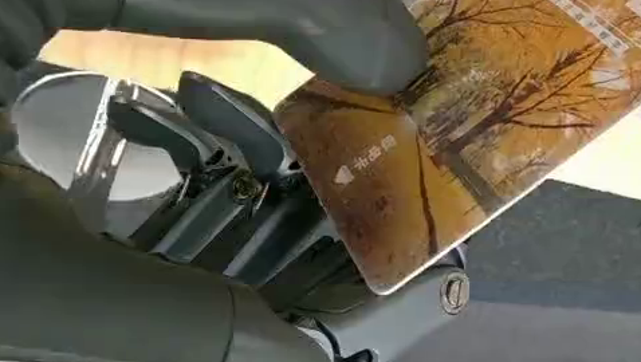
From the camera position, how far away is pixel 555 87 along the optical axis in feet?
0.370

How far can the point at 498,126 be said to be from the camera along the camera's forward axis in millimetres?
116

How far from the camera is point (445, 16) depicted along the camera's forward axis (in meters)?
0.130

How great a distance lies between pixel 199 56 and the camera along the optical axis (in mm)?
193

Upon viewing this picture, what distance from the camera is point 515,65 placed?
0.118 metres

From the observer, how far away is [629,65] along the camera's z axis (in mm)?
107

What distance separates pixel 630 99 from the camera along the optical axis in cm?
10.4

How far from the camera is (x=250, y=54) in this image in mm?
191
